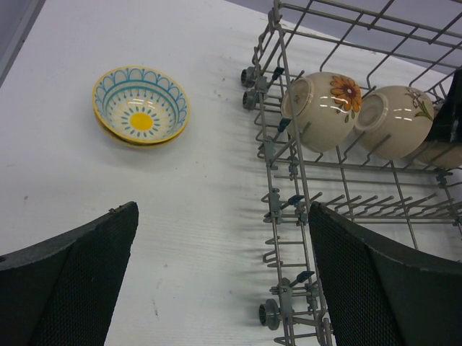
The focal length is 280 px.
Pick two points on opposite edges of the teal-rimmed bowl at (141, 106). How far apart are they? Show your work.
Physical span ~ 11.8 cm
Opposite edges: (93, 105), (188, 105)
Span in the image = 188 - 93 = 95 px
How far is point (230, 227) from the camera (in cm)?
40.4
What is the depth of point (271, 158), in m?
0.39
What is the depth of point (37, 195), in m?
0.35
